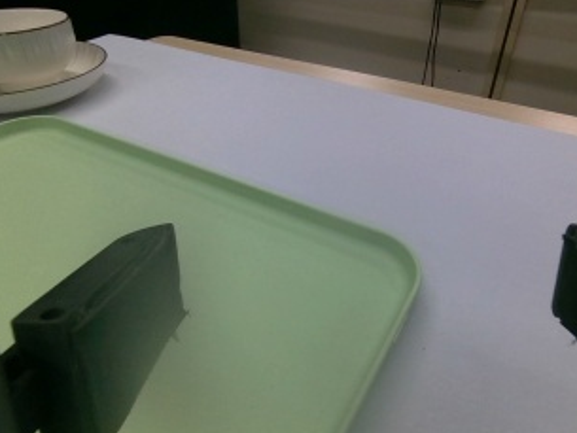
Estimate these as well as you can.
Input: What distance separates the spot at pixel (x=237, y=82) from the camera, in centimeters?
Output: I'd estimate 46.7 centimeters.
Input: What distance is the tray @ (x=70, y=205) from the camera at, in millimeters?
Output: The depth is 292 millimeters.
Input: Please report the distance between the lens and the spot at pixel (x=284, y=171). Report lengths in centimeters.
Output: Its depth is about 32.0 centimeters.
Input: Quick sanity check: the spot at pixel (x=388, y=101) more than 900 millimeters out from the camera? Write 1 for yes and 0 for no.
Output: 0
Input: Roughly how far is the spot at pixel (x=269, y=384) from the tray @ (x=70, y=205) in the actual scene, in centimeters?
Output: My estimate is 19.5 centimeters.
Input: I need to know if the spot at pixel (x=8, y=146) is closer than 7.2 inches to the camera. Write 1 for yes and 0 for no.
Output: 0
